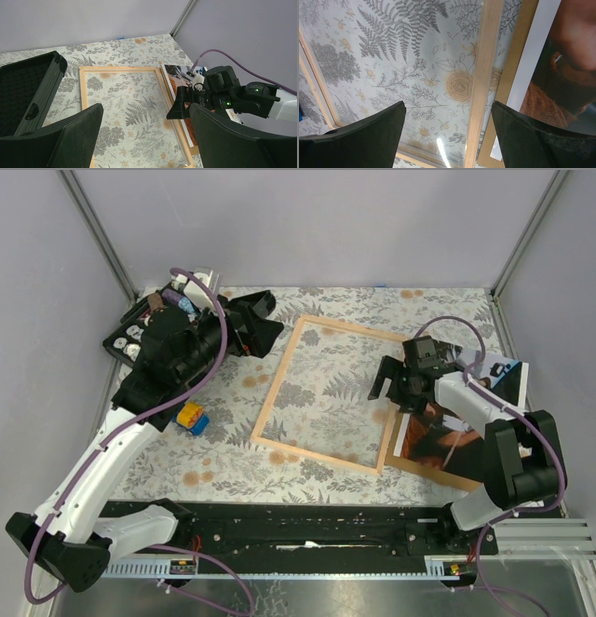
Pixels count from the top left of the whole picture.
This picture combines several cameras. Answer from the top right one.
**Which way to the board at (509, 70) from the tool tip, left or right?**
right

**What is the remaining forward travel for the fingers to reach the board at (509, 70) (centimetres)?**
3.5 centimetres

